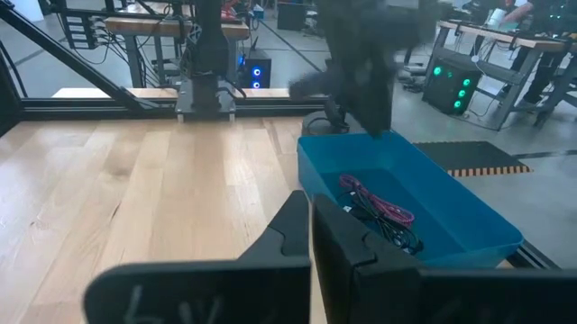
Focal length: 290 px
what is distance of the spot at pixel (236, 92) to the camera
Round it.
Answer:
2 feet.
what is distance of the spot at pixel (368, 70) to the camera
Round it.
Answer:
1 foot.
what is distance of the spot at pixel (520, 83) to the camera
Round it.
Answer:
9 feet.
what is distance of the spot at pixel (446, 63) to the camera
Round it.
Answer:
11 feet.
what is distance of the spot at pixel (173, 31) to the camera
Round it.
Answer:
6 feet.
